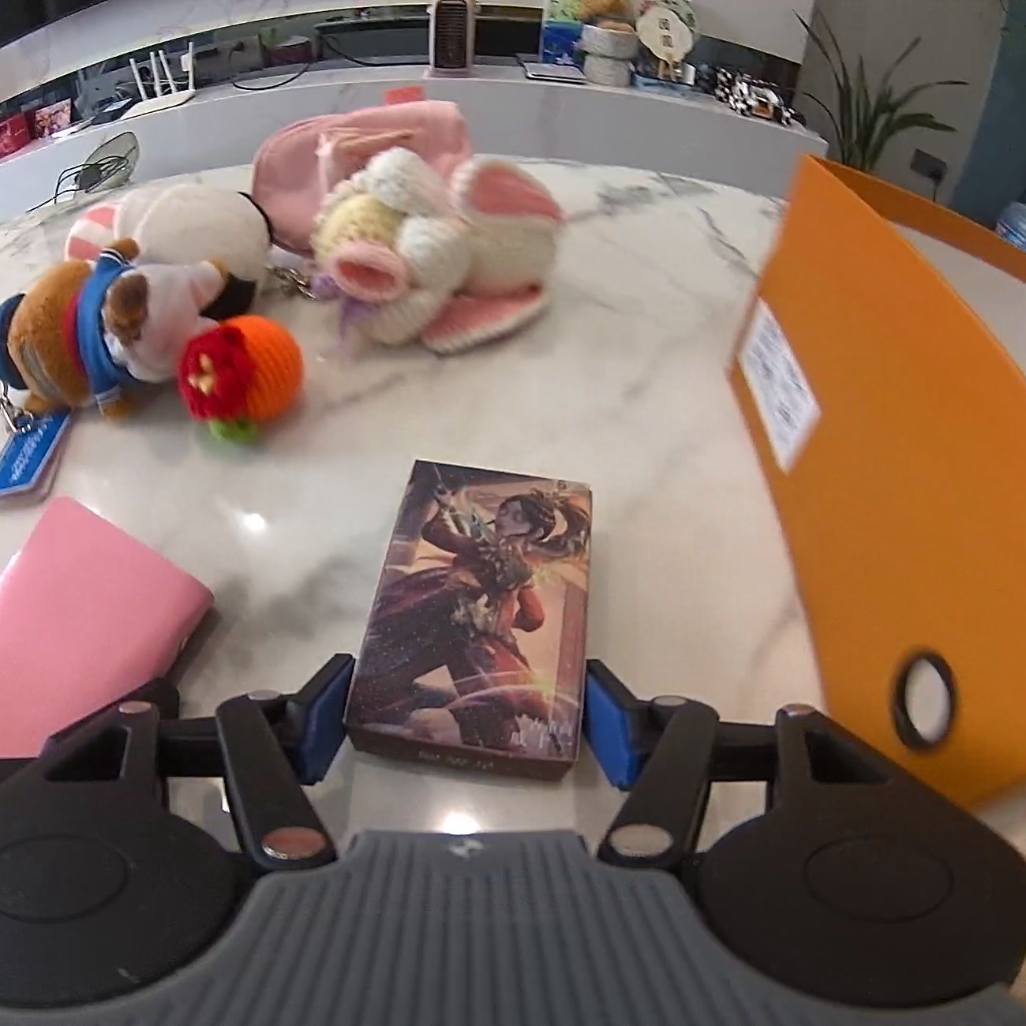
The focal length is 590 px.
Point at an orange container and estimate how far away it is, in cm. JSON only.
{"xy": [930, 514], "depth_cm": 11.7}
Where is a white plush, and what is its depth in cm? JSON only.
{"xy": [194, 230], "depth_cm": 22.4}
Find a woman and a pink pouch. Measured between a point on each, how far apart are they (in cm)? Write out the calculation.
Woman: at (479, 608), depth ≈ 13.8 cm
Pink pouch: at (368, 133), depth ≈ 25.2 cm
Offset across the image ≈ 22.9 cm
Depth offset = 25.2 - 13.8 = 11.4 cm
Distance = √(offset across the image² + depth offset²) = √(22.9² + 11.4²) = 25.6 cm
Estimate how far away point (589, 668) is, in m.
0.127
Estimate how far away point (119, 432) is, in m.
0.227
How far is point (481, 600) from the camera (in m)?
0.139
